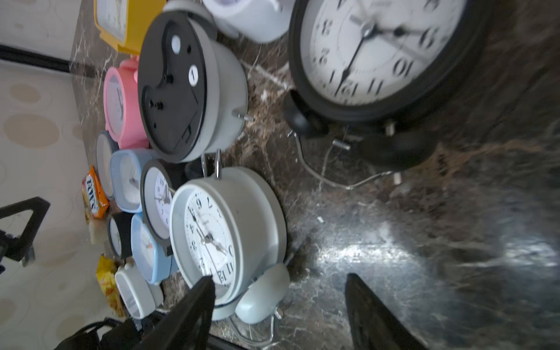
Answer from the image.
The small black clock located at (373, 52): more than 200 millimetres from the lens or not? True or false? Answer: False
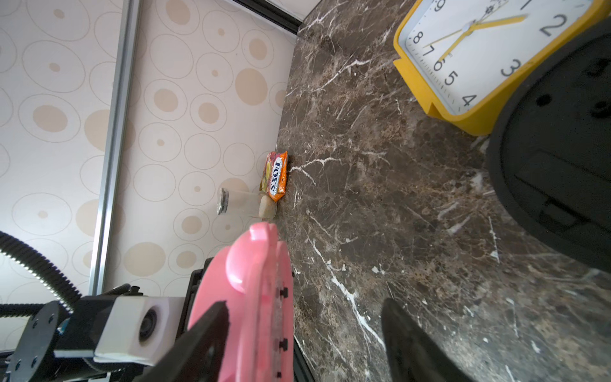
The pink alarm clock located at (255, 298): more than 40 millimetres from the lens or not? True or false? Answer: True
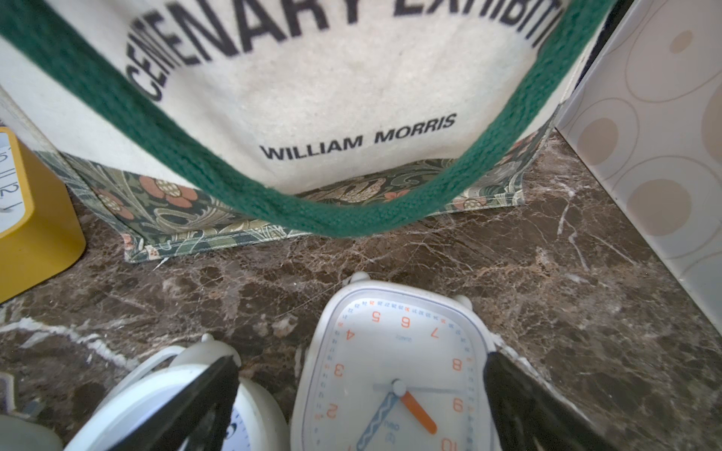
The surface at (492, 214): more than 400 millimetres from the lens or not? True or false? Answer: False
